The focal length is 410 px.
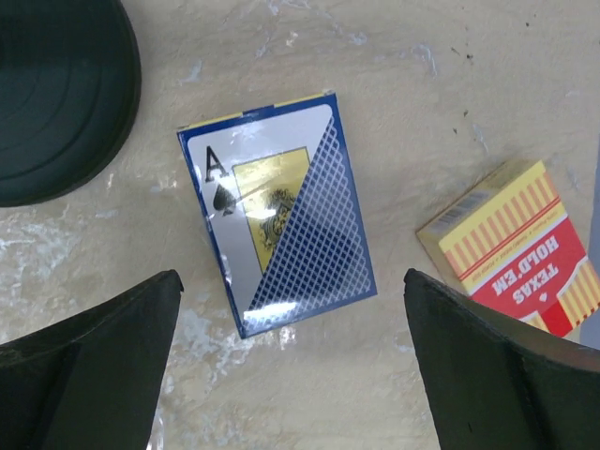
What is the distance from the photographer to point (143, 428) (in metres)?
0.11

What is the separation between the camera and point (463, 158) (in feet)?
0.68

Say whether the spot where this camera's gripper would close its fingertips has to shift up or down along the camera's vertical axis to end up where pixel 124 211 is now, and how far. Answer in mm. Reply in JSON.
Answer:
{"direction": "up", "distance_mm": 34}

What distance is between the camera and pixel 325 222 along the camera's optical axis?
0.570 feet

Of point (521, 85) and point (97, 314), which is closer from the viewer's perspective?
point (97, 314)

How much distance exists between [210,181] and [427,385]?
0.348 ft

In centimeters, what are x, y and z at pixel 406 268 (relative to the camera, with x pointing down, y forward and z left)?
(2.2, 21.0, -5.5)

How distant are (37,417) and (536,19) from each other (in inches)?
9.95

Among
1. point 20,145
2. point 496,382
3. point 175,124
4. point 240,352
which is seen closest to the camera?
point 496,382

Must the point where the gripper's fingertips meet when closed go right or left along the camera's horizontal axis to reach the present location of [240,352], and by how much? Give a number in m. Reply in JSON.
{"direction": "left", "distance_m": 0.025}

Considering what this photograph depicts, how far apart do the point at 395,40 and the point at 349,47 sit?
23 mm

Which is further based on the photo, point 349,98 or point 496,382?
point 349,98

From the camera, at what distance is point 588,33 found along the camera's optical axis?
213 millimetres

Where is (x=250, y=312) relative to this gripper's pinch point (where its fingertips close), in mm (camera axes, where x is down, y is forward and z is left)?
(9, 24, 17)

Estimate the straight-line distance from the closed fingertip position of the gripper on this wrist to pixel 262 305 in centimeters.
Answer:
2.8

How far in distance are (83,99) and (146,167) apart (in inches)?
1.39

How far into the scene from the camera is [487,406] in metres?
0.09

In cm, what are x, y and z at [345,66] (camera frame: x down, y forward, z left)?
(-7.2, 18.6, -2.1)

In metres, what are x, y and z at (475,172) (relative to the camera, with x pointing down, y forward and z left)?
(-0.027, 0.210, -0.090)

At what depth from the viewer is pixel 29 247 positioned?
16.8cm

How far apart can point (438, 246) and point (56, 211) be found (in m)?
0.17

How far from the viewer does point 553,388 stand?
66mm

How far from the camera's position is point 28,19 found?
14.0cm

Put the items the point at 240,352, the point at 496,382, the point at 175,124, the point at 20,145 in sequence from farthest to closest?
the point at 240,352
the point at 175,124
the point at 20,145
the point at 496,382

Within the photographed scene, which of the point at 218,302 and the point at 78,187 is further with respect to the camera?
the point at 218,302

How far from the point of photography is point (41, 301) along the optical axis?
172 mm
